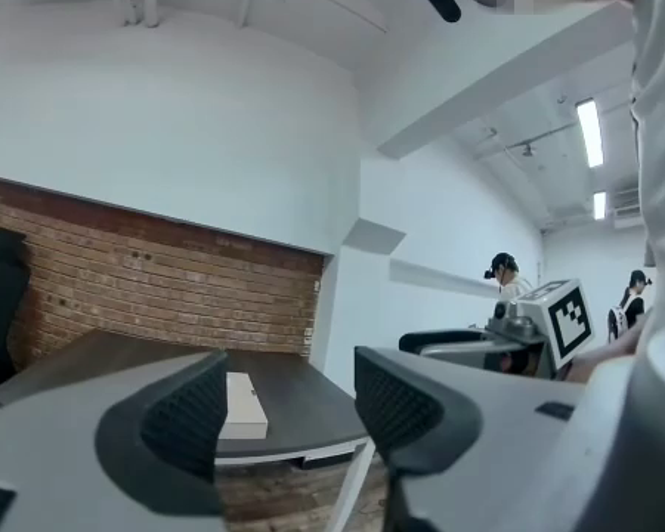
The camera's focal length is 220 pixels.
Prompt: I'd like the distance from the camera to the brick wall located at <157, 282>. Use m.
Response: 0.99 m

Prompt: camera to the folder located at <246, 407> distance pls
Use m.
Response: 0.58 m

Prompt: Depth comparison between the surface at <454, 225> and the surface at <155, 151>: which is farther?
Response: the surface at <454, 225>

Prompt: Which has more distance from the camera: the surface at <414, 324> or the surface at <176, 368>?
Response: the surface at <414, 324>

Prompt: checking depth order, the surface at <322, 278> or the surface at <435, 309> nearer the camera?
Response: the surface at <322, 278>

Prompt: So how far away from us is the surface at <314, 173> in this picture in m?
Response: 1.37 m

